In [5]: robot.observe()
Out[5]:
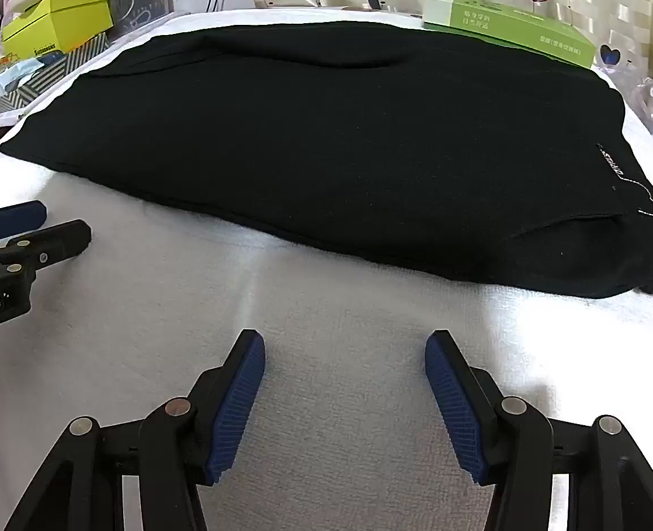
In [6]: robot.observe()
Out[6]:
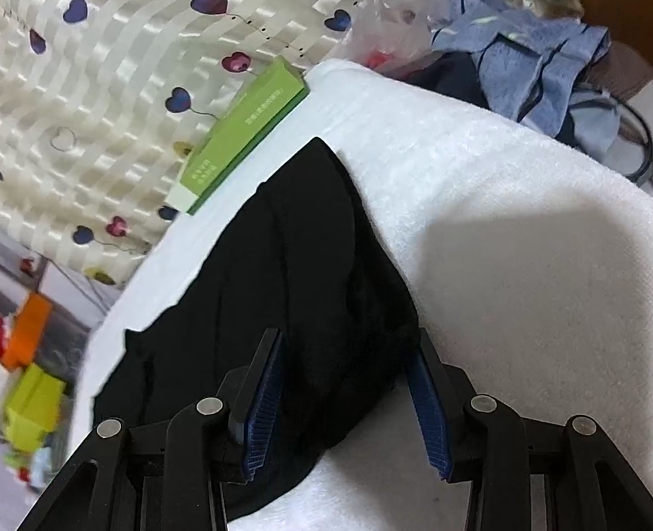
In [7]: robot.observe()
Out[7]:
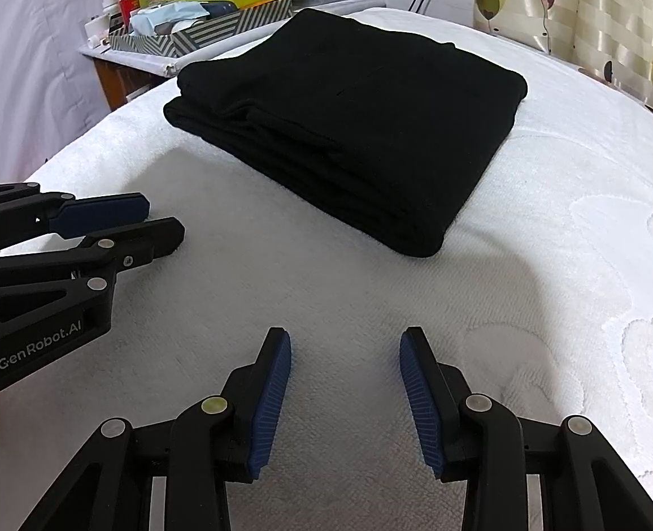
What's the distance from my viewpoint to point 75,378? Maybe 11.9 centimeters.
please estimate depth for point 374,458 Close to 10.1 centimeters.
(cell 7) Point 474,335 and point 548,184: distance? approx 12.0 centimeters
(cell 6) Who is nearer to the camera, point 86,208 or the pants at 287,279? I'd say the pants at 287,279.
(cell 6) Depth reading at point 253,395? Approximately 8.5 centimeters.
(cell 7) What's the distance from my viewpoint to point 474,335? It's about 12.5 centimeters away.
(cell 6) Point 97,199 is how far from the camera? That's 52.2 centimeters.
